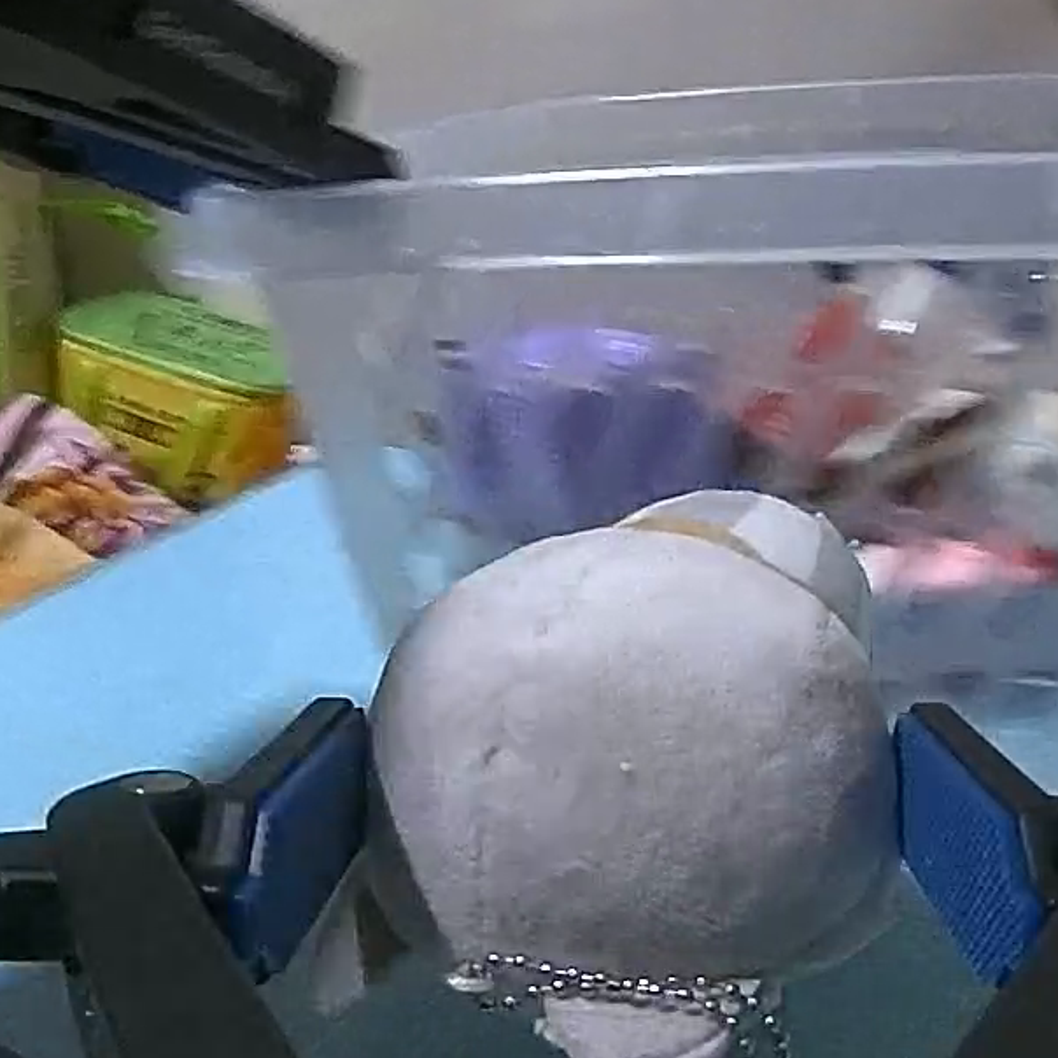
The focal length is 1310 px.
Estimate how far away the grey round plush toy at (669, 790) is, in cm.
12.5
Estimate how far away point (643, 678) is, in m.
0.12
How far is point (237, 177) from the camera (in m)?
0.22
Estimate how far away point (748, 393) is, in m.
0.21
